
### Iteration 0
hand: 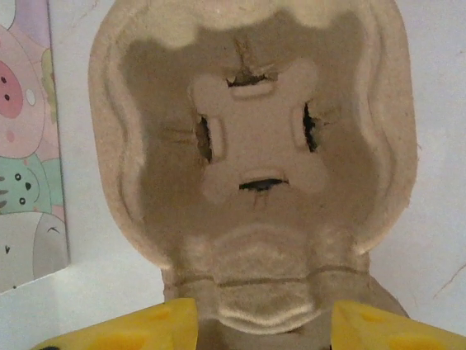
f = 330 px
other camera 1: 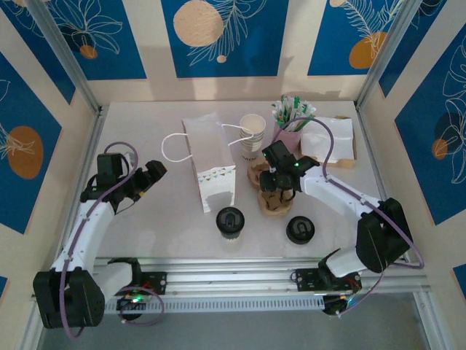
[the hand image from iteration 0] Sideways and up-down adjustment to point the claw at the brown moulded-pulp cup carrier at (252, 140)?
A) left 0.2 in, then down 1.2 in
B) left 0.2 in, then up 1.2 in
B


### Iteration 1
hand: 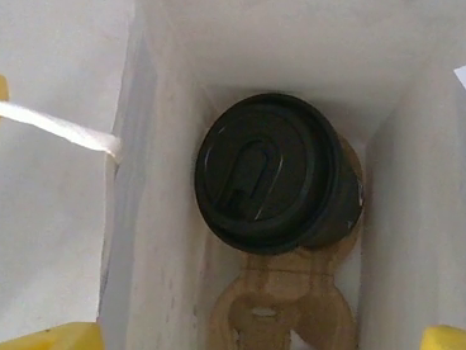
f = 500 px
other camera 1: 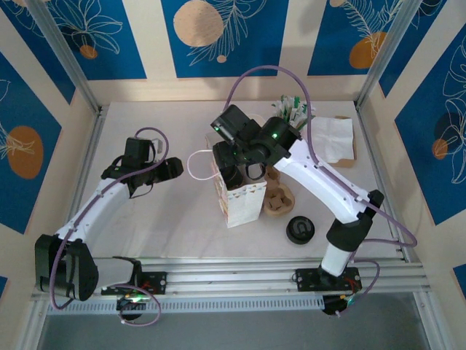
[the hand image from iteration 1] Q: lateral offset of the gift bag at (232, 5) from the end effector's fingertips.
Left 0.4 in.

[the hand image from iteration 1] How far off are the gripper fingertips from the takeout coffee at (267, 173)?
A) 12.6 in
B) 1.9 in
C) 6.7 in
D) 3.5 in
C

